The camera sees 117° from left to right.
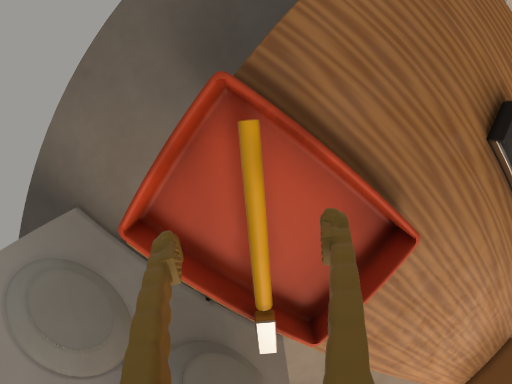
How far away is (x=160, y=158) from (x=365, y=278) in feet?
0.821

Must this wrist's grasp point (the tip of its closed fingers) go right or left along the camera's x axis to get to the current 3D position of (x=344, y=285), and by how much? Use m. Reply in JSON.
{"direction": "right", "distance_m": 0.038}

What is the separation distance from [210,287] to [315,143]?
16.9 centimetres

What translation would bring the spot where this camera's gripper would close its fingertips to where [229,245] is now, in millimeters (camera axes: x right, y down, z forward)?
(-24, 27, 94)

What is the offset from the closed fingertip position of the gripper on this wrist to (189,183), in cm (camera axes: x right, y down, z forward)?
(-6.3, -3.9, 7.7)

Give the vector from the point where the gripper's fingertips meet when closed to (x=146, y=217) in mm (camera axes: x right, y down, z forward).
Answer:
(-115, -3, 85)

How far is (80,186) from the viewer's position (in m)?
1.039

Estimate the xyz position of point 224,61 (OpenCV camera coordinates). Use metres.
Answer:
(-0.129, -0.533, 0.927)

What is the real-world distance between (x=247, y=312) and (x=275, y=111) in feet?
0.642

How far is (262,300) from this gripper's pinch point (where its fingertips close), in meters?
0.083

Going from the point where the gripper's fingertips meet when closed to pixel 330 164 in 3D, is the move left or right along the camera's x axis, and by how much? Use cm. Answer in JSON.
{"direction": "right", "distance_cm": 7.5}

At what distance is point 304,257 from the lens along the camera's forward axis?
270 mm

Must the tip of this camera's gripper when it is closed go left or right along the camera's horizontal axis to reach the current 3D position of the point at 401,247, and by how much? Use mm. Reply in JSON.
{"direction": "right", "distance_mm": 163}

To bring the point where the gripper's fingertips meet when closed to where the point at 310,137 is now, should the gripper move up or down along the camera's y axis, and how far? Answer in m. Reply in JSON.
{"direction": "up", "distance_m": 0.075}

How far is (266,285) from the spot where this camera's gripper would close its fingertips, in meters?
0.069

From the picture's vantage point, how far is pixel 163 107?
96.6cm

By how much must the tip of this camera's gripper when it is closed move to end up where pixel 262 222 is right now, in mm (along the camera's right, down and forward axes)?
(10, -7, 27)

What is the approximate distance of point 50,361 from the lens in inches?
16.35

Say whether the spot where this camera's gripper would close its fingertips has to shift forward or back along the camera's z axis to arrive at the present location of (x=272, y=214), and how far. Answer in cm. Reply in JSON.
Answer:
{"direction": "forward", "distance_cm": 8.6}

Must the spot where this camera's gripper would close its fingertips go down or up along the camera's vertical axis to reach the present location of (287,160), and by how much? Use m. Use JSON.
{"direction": "up", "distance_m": 0.062}
